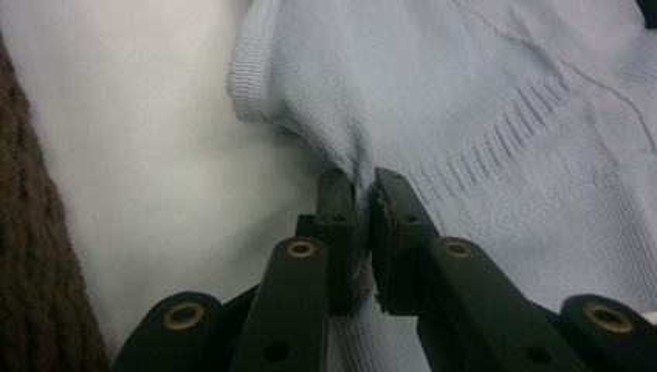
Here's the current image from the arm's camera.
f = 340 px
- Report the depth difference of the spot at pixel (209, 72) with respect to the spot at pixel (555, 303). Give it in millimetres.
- around 23 mm
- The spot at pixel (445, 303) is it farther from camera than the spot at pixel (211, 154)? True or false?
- false
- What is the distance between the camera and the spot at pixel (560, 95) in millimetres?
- around 190 mm
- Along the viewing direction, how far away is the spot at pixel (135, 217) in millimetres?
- around 130 mm
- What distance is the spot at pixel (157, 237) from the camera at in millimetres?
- around 128 mm
